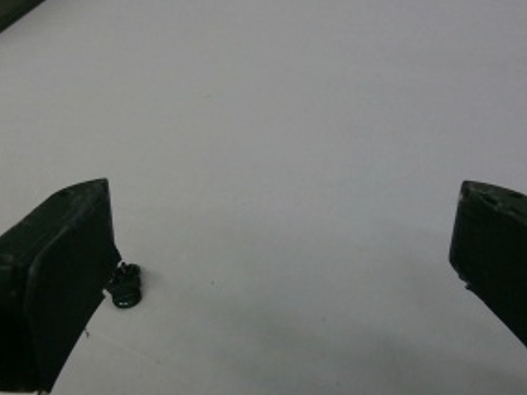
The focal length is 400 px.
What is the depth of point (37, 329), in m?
0.062
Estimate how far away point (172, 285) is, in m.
0.145
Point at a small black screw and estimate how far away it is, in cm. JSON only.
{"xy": [126, 285], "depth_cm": 14.1}
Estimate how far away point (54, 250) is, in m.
0.066
